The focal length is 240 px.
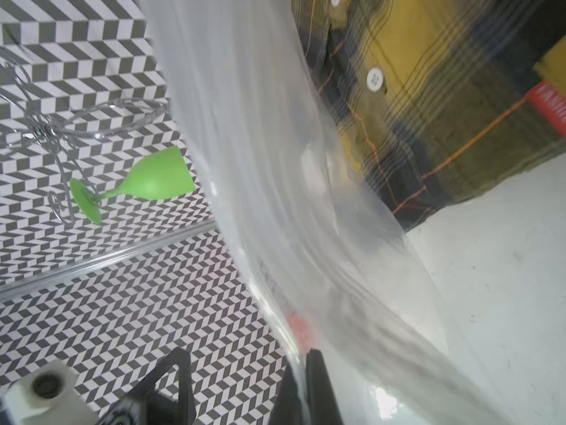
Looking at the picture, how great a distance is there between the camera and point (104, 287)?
0.748 metres

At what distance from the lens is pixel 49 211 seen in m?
0.553

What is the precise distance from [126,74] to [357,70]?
432 mm

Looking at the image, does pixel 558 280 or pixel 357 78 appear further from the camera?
pixel 357 78

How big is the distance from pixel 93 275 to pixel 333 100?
88.7cm

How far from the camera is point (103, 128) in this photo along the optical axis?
472 millimetres

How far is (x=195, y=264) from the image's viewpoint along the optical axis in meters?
0.835

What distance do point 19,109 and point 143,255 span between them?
523mm

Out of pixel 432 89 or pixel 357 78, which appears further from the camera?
pixel 357 78

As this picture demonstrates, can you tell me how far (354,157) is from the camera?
227 millimetres

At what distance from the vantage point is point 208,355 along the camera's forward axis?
72.3 centimetres

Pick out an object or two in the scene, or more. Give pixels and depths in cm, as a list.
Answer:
- folded yellow-and-dark plaid shirt [433, 92]: 13.7 cm

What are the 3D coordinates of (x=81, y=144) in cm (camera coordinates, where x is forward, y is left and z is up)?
(46.8, 39.9, 12.5)

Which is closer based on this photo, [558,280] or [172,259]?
[558,280]

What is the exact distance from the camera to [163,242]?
0.834m

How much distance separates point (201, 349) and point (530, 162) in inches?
32.68

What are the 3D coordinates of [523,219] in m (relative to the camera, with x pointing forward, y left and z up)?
(0.136, -0.137, -0.004)

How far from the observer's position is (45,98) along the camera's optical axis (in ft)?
1.290
